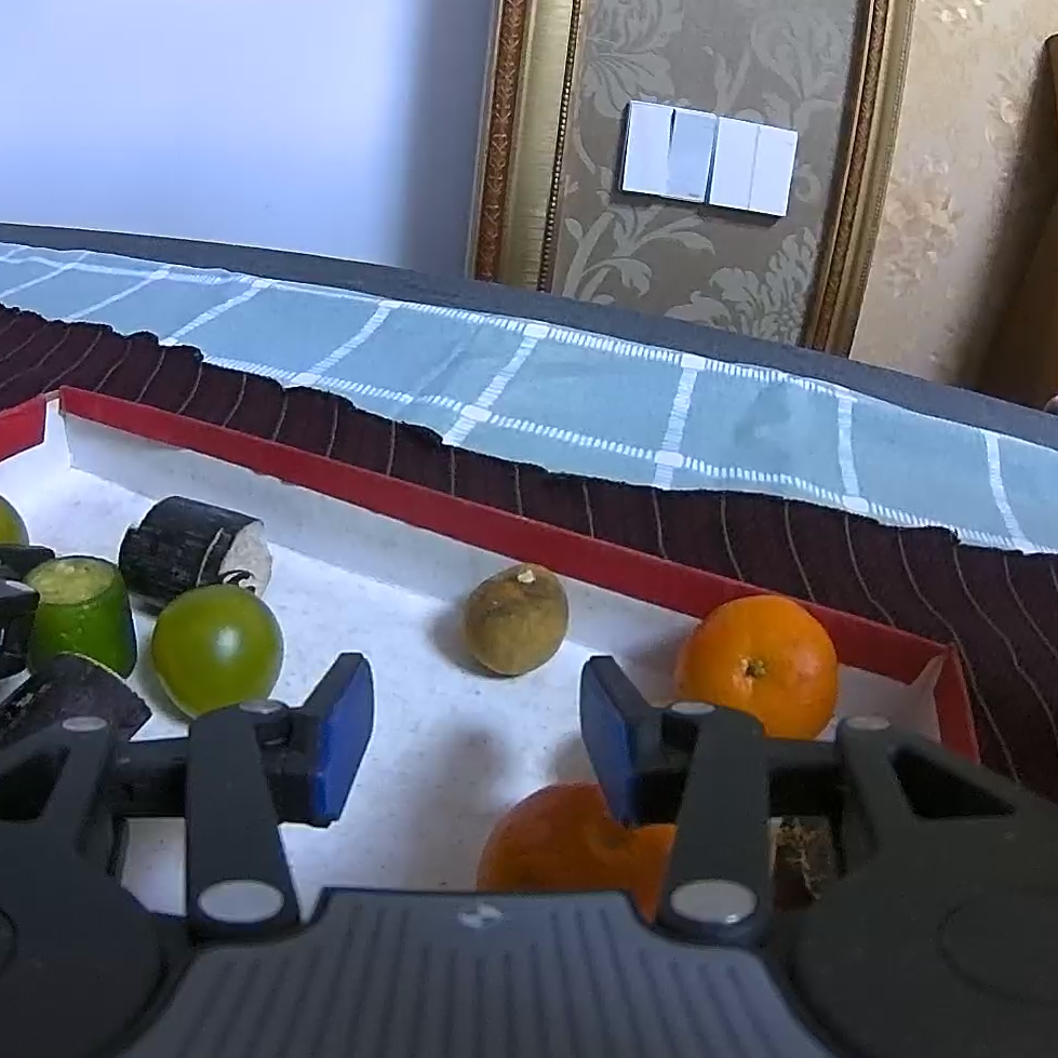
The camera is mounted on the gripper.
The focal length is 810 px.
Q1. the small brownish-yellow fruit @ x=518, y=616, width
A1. roughly 0.030 metres

